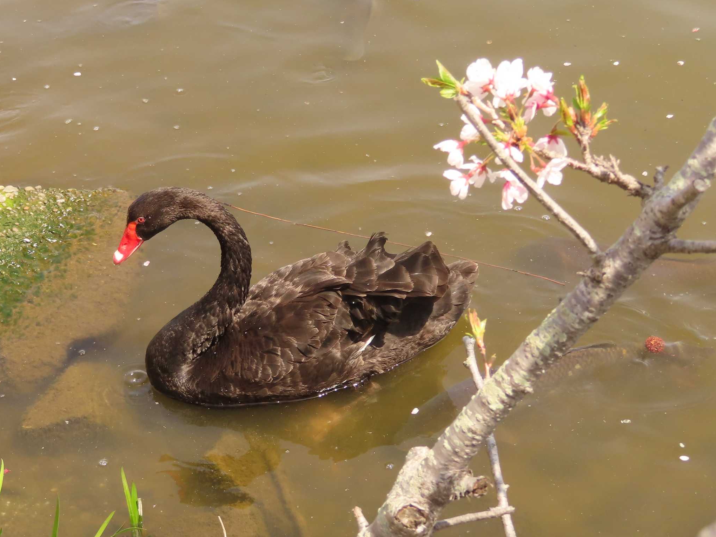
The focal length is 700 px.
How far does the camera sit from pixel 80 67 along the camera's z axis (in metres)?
7.08

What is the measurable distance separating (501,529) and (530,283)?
1.93 metres

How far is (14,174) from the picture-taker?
5987 millimetres

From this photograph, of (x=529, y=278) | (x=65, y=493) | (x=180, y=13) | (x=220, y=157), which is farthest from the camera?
(x=180, y=13)

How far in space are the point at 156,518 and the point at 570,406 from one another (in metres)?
2.52

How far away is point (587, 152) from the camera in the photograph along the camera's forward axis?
1.68 meters

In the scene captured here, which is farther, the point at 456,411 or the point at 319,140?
the point at 319,140

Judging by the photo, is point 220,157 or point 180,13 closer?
point 220,157

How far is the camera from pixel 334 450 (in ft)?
13.9

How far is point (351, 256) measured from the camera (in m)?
4.63

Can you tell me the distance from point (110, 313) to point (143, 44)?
357 centimetres

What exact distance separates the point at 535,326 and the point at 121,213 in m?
3.32

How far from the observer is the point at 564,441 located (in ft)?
13.7

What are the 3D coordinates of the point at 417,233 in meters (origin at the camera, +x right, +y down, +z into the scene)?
(0.46, -0.28, 5.48)

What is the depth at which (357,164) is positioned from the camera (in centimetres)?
600

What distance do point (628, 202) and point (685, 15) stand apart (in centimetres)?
278

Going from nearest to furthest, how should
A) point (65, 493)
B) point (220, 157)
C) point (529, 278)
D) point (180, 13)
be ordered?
1. point (65, 493)
2. point (529, 278)
3. point (220, 157)
4. point (180, 13)

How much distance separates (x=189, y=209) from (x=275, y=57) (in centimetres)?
322

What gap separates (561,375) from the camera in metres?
4.40

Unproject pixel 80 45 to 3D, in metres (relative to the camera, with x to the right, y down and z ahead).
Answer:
(-2.88, -2.33, 7.31)

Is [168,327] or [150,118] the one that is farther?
[150,118]

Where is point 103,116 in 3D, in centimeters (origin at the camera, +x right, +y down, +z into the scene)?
(-239, -142, 658)

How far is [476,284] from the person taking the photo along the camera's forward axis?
510 cm
